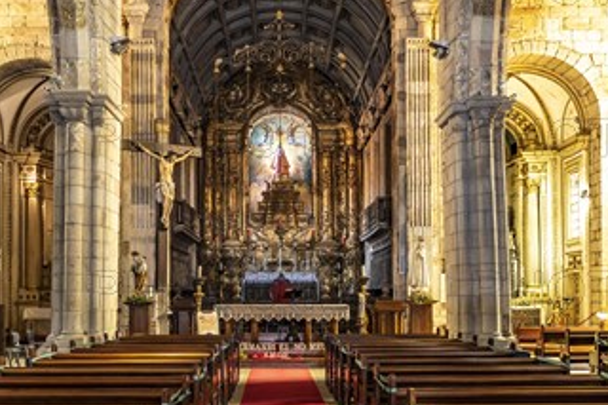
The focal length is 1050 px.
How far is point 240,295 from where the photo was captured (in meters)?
31.7

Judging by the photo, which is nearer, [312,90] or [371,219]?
[371,219]

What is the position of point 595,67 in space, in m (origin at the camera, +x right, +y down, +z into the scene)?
(5.44, -2.52, 19.69)

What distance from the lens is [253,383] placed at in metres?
14.9

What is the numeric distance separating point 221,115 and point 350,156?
435cm

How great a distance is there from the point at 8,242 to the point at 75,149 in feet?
31.1

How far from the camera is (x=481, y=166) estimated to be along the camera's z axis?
563 inches

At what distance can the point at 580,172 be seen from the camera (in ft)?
73.5

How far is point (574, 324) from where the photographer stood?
21.5 m

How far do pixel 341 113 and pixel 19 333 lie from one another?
47.6ft

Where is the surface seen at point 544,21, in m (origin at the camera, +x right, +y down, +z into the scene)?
(4.48, -3.37, 19.68)

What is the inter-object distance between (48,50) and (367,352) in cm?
1015

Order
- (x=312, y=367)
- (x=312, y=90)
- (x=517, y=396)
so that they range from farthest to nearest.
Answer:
(x=312, y=90) > (x=312, y=367) > (x=517, y=396)

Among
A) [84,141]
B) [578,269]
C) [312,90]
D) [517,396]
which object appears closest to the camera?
[517,396]

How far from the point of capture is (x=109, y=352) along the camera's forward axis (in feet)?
36.0

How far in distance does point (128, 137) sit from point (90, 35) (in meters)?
5.54

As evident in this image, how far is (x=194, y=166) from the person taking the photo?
31.9 meters

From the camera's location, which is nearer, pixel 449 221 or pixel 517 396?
pixel 517 396

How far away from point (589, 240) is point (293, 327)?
736 cm

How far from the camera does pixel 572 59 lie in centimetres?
1965

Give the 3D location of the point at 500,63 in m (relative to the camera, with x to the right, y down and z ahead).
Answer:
(2.67, -1.89, 14.32)

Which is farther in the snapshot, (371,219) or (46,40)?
(371,219)

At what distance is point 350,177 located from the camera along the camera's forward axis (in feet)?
109
